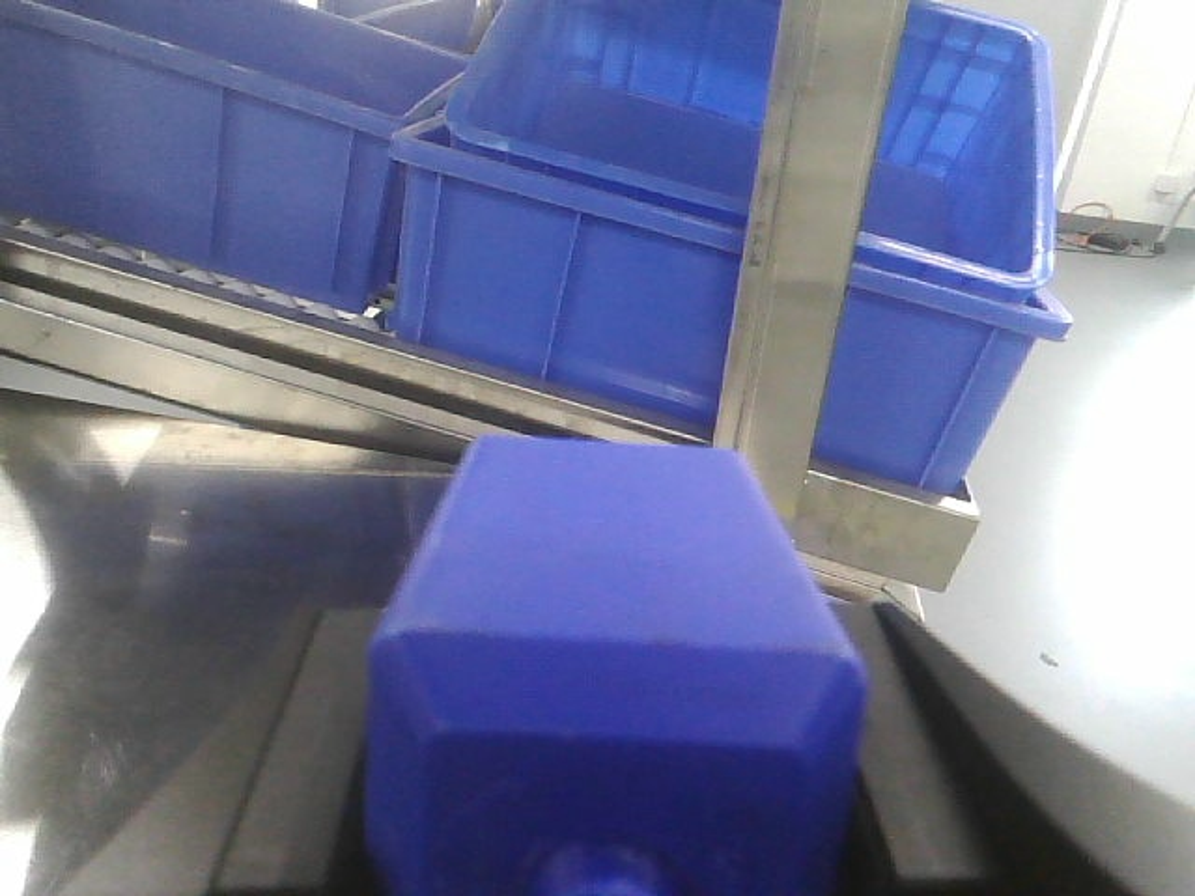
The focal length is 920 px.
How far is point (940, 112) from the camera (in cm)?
86.0
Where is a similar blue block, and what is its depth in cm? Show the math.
Position in the image: (617, 672)
Edges: (370, 667), (861, 667)
Span in the image = 861 - 370 = 491 px
Actual span ~ 3.9 cm
Depth = focal length * actual span / span in the image = 920 * 3.9 / 491 = 7.3 cm
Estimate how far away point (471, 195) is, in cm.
64.5
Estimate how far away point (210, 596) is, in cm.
49.9
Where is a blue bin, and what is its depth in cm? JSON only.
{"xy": [213, 135], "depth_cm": 70.6}
